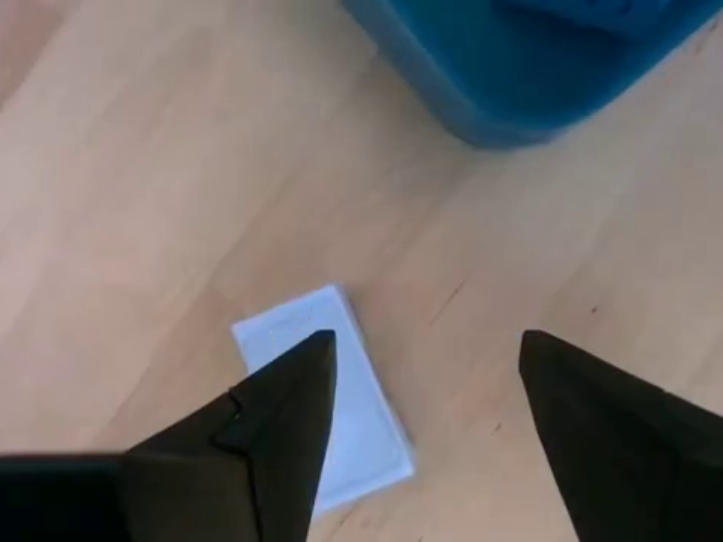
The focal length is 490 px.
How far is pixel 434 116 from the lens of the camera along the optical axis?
157 mm

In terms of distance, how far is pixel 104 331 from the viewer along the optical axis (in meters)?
0.171

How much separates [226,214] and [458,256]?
78 millimetres

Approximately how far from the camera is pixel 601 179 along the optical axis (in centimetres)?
15.1

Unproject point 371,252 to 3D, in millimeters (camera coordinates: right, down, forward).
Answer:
(3, -6, 160)

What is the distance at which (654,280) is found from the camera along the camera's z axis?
0.150 metres

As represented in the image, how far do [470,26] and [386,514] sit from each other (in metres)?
0.160

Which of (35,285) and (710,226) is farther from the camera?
(35,285)

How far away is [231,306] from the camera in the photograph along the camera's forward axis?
16.6cm

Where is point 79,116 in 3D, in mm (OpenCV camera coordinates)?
(-96, -53, 171)

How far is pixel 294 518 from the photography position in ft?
0.251

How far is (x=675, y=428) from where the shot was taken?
0.199 feet

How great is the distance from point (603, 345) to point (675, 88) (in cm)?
8.5

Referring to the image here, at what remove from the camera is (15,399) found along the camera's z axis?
175 millimetres

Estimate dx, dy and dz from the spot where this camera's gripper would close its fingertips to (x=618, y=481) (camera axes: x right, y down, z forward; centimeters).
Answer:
(2.0, 1.3, -4.0)

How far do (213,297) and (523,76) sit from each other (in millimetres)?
124

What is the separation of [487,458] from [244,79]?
148mm

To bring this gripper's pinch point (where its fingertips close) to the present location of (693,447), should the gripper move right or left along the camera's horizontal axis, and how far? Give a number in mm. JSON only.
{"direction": "right", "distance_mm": 23}

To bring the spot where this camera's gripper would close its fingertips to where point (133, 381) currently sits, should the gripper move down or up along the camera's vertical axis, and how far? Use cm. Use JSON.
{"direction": "down", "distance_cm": 2.0}

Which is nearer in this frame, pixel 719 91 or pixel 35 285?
pixel 719 91

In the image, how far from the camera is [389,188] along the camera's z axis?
15.9 centimetres

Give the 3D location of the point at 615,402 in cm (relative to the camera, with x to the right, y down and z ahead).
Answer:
(3.7, 1.9, 6.9)

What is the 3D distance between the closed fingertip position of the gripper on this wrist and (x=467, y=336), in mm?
51

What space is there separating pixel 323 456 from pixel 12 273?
14.3 centimetres

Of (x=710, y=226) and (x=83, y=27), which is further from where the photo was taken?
(x=83, y=27)
